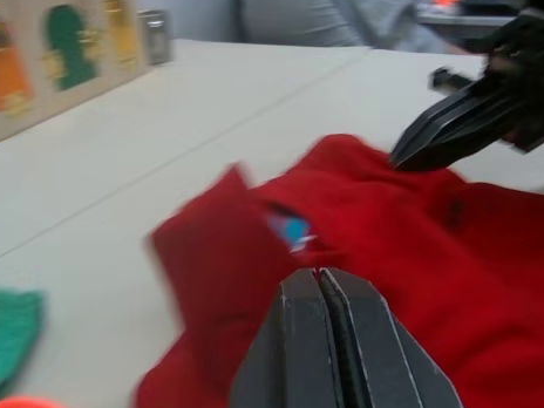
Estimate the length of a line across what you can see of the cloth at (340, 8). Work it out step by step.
Actual span ≈ 32.2 cm
Edge pixels: (244, 8), (415, 8)
Span in the image = 415 − 244 = 171 px
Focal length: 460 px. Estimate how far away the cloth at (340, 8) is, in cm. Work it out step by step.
Depth = focal length × actual span ÷ span in the image = 460 × 32.2 ÷ 171 = 86.6 cm
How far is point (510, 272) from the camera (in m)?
0.204
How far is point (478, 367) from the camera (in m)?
0.157
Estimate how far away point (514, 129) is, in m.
0.231
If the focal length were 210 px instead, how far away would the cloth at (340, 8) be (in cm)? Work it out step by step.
Depth = focal length × actual span ÷ span in the image = 210 × 32.2 ÷ 171 = 39.5 cm
